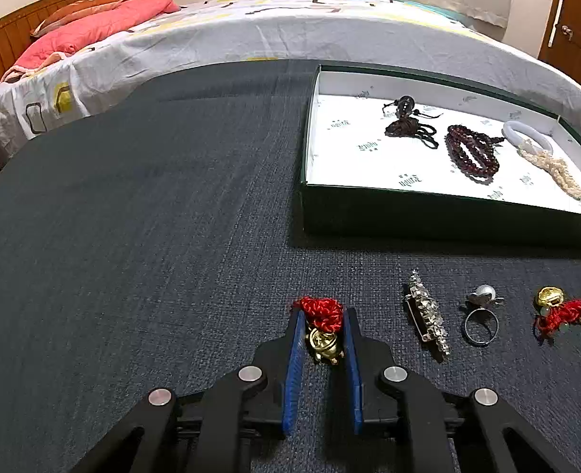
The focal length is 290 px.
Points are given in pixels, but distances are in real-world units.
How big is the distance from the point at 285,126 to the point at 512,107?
274mm

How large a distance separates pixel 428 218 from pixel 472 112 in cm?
23.2

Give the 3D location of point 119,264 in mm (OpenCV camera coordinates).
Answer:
(-102, 16, 153)

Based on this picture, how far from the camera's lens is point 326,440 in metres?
0.093

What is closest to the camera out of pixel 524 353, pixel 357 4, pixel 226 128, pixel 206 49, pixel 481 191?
pixel 524 353

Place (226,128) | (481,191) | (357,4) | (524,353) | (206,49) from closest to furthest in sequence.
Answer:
(524,353), (481,191), (226,128), (206,49), (357,4)

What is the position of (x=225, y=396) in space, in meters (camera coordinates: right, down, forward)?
(-0.017, 0.040, 0.066)

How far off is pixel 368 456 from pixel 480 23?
7.119 feet

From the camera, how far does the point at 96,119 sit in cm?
30.8

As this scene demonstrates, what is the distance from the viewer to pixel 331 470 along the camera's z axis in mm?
84

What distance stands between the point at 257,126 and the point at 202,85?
0.609ft

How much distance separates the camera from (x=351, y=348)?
89 millimetres

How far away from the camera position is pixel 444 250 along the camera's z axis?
0.150 metres

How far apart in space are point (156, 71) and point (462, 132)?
56.4cm

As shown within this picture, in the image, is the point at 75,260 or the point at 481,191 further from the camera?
the point at 481,191

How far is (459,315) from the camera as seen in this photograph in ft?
0.405

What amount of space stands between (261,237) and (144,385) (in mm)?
98

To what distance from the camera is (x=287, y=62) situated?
1.392ft

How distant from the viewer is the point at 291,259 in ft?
0.496

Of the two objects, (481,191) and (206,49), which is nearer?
(481,191)

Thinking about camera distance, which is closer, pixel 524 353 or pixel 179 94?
pixel 524 353

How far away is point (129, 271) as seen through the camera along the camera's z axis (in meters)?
0.149

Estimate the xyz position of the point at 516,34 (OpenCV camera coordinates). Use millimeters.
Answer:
(1451, -1399, 1172)
